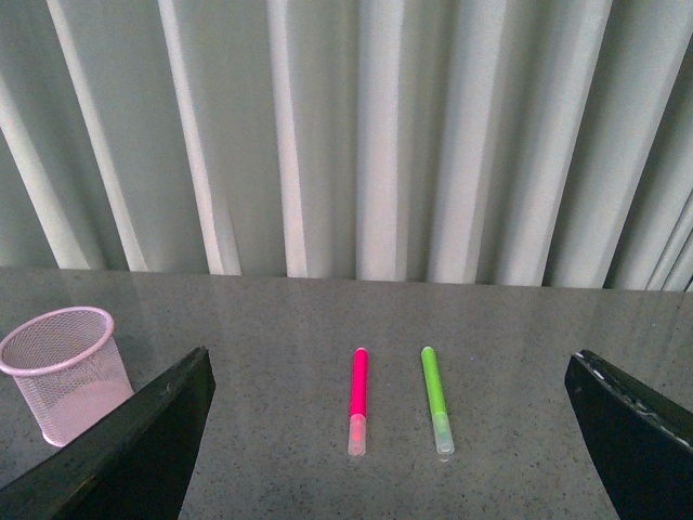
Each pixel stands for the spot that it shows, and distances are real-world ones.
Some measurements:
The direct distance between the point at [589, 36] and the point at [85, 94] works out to 59 cm.
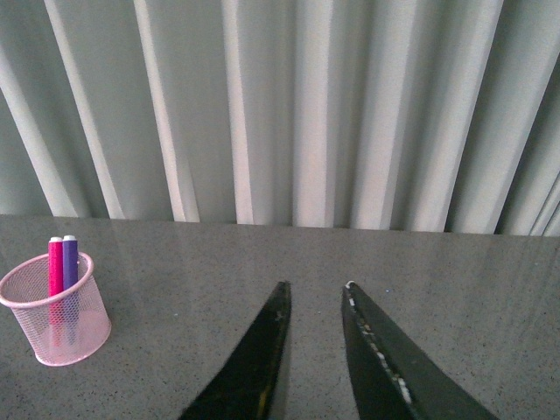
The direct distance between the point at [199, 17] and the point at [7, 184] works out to 51 cm.
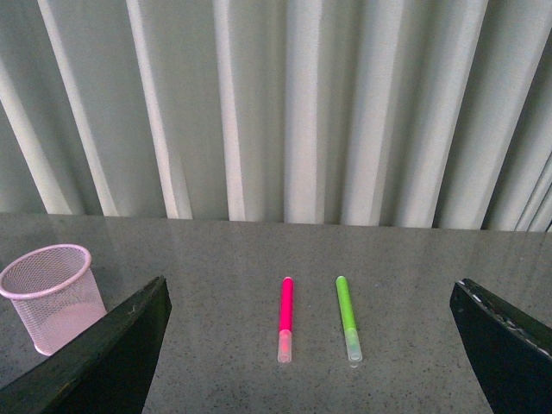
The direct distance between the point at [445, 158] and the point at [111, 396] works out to 60 cm.
